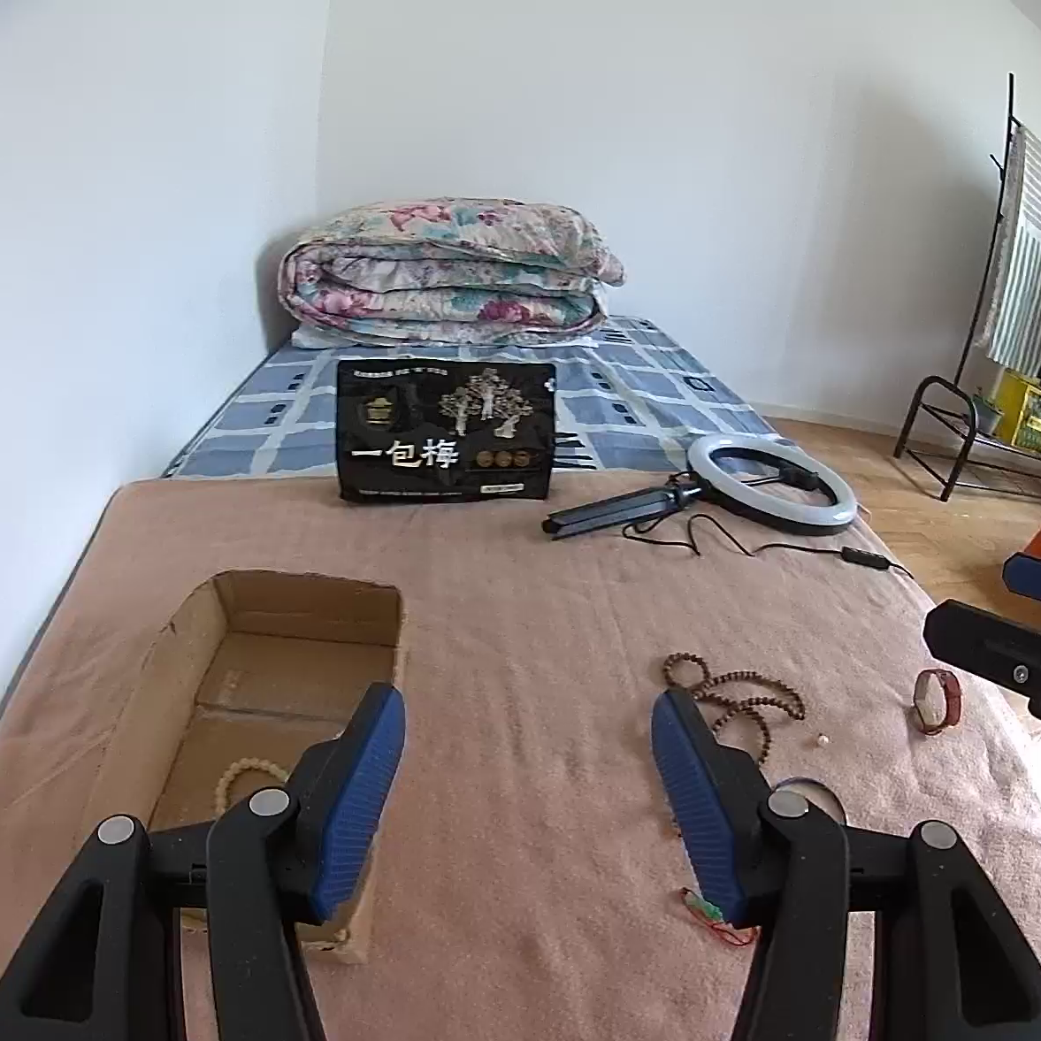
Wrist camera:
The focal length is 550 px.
**Question:** Checking: how far is the cardboard box at (264, 664) from my camera right now (inches)? No need to be exact. Leave out the unit.
**Answer:** 15

**Question:** Measure longest side of the black snack bag at (421, 429). Answer in inches. No need to be exact. Leave out the unit.
**Answer:** 9

**Question:** In this image, is the black snack bag at (421, 429) narrower than 12 inches? Write 1 for yes and 0 for no.
**Answer:** 1

**Question:** Which of the two, the black snack bag at (421, 429) or the floral quilt at (425, 269), is further from the camera?
**Answer:** floral quilt

